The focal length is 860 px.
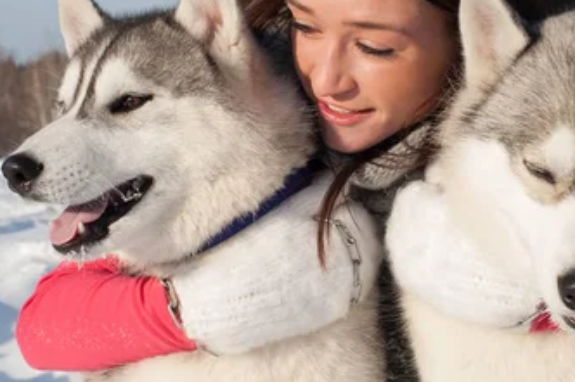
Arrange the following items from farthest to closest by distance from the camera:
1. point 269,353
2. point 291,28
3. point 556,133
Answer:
point 291,28
point 269,353
point 556,133

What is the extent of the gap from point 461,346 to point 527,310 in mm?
235

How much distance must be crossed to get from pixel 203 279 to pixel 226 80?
62 cm

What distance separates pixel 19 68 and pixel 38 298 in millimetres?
36710

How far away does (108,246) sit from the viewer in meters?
2.42

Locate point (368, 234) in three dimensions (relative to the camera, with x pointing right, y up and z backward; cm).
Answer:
(24, -13, -251)

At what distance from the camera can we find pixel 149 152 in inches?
96.3

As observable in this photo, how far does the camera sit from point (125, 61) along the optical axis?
2656 mm

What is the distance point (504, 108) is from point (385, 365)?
2.95ft

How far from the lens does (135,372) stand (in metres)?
2.57

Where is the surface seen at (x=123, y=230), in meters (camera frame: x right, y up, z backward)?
(-0.45, -0.11, -2.42)

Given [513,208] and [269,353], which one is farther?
[269,353]

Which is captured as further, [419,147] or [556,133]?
[419,147]

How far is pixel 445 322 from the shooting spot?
2.34 metres

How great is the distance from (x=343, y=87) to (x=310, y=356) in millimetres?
808

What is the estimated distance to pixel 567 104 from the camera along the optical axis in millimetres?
2044

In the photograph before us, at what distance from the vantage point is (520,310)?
2149mm

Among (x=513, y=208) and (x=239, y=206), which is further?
(x=239, y=206)

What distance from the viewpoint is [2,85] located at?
115 ft

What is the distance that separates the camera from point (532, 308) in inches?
84.6

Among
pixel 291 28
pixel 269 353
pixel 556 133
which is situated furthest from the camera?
pixel 291 28

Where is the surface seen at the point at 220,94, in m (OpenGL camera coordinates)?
(-0.20, 0.29, -2.59)

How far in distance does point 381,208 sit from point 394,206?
0.21 m
